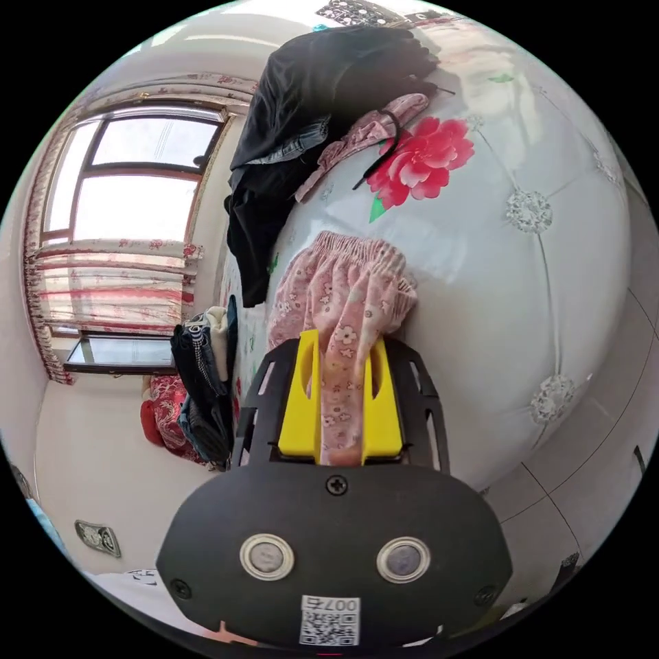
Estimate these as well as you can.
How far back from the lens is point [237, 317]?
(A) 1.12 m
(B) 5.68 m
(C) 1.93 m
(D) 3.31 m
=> A
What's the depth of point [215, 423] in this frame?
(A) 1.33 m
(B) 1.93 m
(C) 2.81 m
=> A
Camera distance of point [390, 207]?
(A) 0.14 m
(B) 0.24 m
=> B
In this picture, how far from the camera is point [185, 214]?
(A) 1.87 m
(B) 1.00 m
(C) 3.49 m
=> A
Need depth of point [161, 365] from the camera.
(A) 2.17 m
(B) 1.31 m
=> A
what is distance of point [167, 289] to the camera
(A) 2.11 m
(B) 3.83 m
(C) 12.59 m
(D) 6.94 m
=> A
